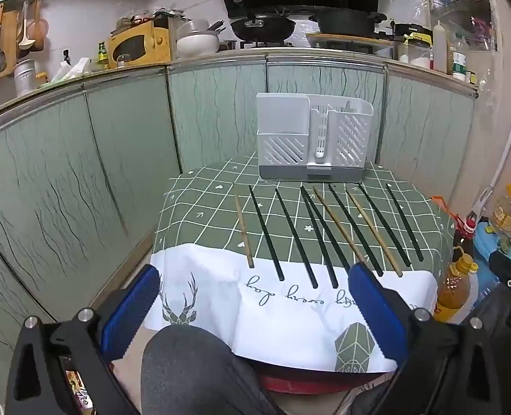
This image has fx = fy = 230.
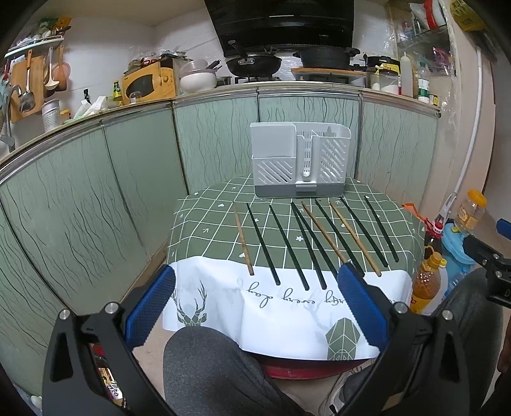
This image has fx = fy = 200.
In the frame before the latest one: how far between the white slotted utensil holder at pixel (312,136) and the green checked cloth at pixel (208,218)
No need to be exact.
My estimate is 26cm.
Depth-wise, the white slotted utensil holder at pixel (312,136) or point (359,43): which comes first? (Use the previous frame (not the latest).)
The white slotted utensil holder at pixel (312,136) is in front.
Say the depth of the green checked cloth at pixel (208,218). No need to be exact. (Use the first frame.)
40cm from the camera.
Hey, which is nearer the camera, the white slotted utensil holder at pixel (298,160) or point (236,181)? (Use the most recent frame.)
Pretty sure it's the white slotted utensil holder at pixel (298,160).
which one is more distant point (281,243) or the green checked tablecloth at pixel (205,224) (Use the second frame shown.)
The green checked tablecloth at pixel (205,224) is the more distant one.
